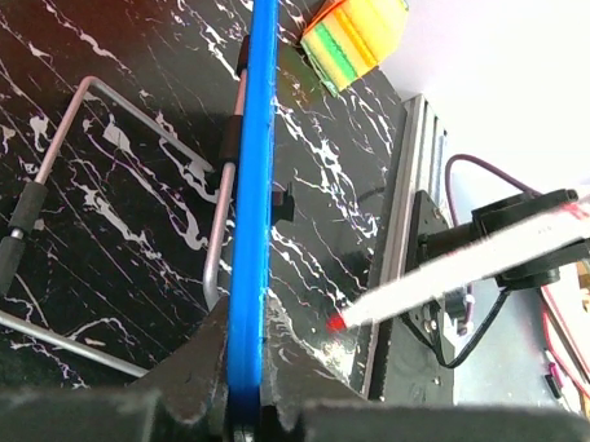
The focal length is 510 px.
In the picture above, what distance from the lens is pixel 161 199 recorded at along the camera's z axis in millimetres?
307

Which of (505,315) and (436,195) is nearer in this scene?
(436,195)

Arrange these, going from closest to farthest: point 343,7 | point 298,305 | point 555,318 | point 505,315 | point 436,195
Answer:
point 298,305 < point 343,7 < point 436,195 < point 505,315 < point 555,318

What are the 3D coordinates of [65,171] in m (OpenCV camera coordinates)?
(-0.122, -0.027, 0.260)

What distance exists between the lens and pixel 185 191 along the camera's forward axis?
1.068 ft

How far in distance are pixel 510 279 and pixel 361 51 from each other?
0.897 ft

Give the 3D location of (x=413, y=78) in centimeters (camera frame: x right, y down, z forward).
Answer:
(16.8, -20.5, 75.0)

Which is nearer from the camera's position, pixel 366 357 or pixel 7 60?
pixel 7 60

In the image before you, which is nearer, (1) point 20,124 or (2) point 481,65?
(1) point 20,124

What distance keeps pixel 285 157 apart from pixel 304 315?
5.41 inches

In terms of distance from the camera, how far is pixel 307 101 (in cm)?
49.5

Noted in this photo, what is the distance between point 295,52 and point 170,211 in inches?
10.68

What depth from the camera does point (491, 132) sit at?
0.805 metres

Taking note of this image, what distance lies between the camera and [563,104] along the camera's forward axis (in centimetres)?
75.0

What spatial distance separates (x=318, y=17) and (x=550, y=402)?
65.0 centimetres

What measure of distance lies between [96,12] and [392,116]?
426mm

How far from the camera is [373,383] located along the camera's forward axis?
435 mm

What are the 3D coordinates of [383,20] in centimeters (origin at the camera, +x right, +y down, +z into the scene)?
(9.1, -20.8, 54.1)

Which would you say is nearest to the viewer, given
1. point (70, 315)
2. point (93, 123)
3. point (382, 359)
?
point (70, 315)

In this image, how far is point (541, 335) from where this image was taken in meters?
0.849

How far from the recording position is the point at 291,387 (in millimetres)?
86

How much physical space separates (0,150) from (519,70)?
2.228 ft

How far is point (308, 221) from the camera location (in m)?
0.428
